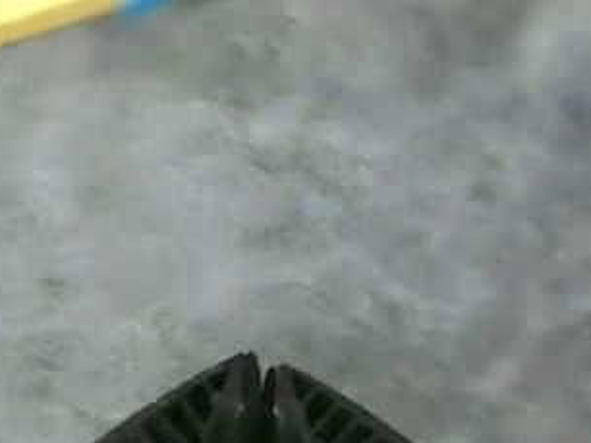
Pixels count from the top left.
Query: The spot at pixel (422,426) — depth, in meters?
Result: 0.135m
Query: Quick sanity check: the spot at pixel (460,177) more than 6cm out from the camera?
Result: Yes
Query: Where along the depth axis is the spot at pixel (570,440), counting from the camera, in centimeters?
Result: 13.8cm
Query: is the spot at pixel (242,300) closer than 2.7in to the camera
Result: No
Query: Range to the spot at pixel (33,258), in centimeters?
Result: 12.7cm
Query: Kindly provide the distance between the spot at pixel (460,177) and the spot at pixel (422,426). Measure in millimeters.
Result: 39mm
